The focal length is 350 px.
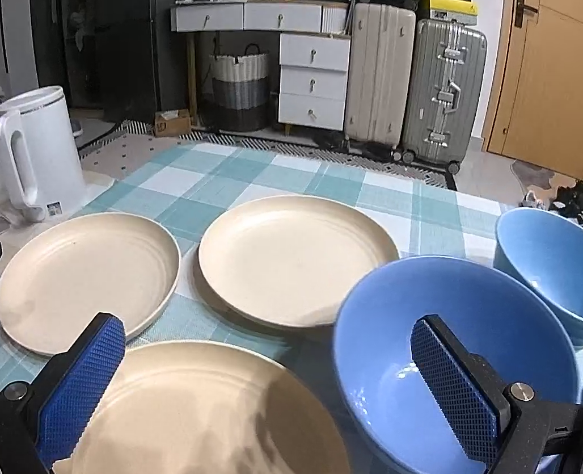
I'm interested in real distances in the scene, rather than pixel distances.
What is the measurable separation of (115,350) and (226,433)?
172mm

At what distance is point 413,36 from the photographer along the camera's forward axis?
1469mm

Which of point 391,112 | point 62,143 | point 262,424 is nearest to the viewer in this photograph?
point 262,424

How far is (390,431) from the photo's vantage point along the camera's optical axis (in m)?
0.229

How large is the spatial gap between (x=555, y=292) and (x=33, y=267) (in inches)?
25.26

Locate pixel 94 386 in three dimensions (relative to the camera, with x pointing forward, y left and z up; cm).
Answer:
(7.9, 5.4, -4.3)

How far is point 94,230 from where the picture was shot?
1.331ft

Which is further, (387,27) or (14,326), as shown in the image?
(387,27)

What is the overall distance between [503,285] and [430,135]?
1703 mm

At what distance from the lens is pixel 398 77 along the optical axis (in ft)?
5.317

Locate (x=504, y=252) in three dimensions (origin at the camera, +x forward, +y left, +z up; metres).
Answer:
(0.276, -0.197, -0.017)

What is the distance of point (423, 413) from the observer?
0.242 m

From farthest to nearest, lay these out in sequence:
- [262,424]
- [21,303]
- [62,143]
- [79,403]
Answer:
[62,143]
[21,303]
[262,424]
[79,403]

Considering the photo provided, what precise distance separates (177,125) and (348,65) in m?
1.118

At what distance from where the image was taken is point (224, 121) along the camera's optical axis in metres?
2.079

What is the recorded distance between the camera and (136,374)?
24.8 centimetres

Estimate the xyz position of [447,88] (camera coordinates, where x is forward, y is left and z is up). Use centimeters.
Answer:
(155.6, -82.8, 75.4)

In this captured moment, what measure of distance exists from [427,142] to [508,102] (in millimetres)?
906

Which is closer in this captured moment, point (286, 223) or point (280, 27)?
point (286, 223)

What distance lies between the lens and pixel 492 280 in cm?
25.2

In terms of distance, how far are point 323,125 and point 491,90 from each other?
49.78 inches

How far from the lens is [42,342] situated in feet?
0.872

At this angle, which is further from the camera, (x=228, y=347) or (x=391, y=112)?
(x=391, y=112)
